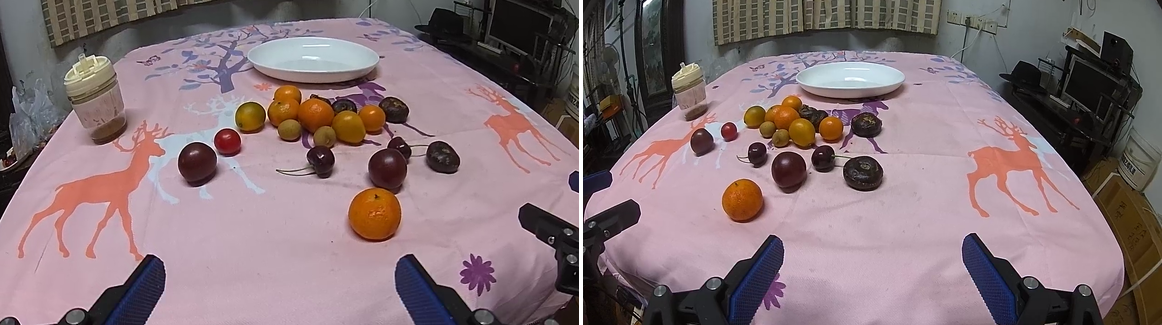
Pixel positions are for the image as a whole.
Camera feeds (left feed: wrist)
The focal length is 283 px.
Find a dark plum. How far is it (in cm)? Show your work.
Pixel: (197, 163)
Edge pixels: (181, 174), (214, 151)
Apparent span = √((214 − 181)² + (174 − 151)²) = 40 px
Physical span ≈ 4.2 cm
Distance from the camera = focal length × physical span ÷ apparent span = 283 × 4.2 ÷ 40 = 29.7 cm
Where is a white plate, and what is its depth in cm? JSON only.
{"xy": [313, 60], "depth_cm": 55.5}
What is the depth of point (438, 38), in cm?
117.1
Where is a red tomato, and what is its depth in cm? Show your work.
Pixel: (227, 141)
Edge pixels: (221, 128), (234, 155)
Apparent span = √((234 − 221)² + (155 − 128)²) = 30 px
Physical span ≈ 3.4 cm
Distance from the camera = focal length × physical span ÷ apparent span = 283 × 3.4 ÷ 30 = 32.1 cm
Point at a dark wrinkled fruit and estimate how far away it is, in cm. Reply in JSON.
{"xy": [444, 155], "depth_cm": 27.2}
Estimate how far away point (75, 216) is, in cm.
25.2
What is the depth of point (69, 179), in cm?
30.0
